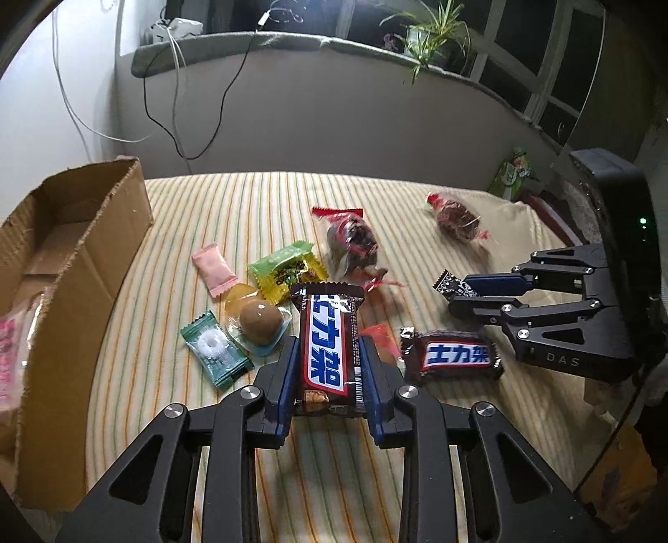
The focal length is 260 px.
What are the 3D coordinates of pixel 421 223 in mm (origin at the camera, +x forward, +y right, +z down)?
(263, 100, -59)

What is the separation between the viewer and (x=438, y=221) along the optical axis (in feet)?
0.855

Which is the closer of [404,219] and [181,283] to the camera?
[181,283]

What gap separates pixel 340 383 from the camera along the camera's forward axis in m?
0.102

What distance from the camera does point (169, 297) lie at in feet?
0.504

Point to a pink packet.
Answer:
[6, 355]

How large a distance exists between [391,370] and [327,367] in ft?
0.092

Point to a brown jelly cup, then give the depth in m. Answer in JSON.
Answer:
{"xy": [259, 323], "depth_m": 0.144}

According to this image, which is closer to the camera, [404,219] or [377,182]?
[404,219]

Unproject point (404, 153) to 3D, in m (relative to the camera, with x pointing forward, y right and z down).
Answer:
(0.648, 0.215, -0.353)

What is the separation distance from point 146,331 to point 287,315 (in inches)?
3.85

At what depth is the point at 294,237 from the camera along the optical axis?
0.696ft

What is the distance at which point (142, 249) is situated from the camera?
174mm

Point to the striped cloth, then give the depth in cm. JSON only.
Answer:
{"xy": [272, 200], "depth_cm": 24.0}

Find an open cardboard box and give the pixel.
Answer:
(75, 259)

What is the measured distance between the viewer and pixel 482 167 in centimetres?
73.2

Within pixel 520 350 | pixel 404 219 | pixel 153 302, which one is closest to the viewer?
pixel 520 350

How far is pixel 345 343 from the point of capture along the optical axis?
4.58 inches

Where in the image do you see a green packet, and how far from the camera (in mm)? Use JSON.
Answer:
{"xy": [513, 173], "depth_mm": 691}

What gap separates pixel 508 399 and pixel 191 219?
0.303 m

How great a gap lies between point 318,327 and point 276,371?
0.034 m

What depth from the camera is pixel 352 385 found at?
0.334ft
